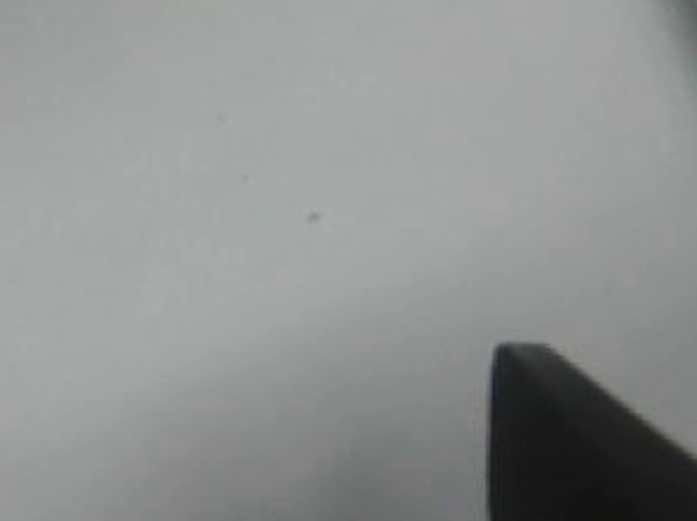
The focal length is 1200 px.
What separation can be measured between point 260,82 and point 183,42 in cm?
1.8

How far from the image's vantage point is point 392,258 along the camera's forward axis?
259 millimetres

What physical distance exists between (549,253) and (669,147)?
37 millimetres

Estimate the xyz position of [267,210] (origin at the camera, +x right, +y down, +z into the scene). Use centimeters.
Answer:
(-1.7, -1.0, 25.1)

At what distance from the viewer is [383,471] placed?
26.0 centimetres

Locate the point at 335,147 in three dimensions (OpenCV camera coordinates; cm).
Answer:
(-0.3, -2.4, 25.5)

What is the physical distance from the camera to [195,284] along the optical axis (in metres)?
0.248

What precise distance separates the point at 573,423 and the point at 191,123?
15.7cm

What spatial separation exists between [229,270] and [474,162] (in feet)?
0.192

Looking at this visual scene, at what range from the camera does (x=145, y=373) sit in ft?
0.804

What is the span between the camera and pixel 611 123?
10.70 inches

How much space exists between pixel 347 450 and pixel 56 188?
0.081 metres

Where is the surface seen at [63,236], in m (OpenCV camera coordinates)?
(-0.057, -0.005, 0.239)

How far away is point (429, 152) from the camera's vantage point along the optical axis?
10.27 inches

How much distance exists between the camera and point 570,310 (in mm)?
271

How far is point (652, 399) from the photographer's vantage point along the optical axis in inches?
10.90

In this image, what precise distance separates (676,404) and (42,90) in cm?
15.3

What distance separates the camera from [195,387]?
24.8 centimetres
